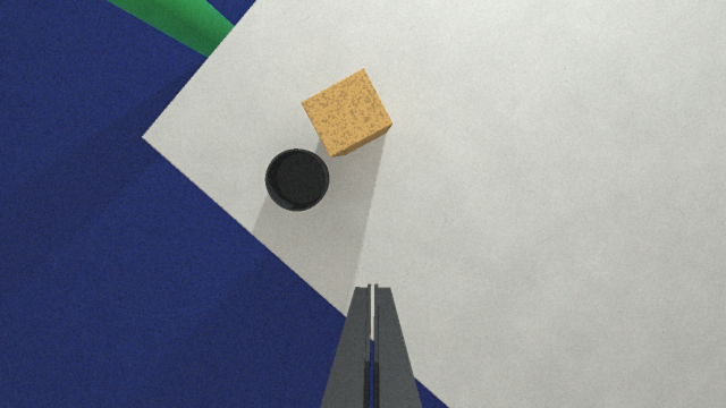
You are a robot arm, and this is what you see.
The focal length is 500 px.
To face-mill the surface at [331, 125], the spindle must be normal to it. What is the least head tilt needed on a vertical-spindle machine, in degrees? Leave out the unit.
0
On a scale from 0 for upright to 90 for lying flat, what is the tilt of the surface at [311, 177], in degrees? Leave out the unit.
90
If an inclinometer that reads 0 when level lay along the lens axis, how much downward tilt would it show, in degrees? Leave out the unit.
84
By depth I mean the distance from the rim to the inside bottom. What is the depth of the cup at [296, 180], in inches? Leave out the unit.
1.7
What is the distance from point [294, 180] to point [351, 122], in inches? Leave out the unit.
8.1
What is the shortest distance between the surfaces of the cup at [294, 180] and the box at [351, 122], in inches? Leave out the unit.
0.8
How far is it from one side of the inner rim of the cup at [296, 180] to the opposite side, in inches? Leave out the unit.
2.4
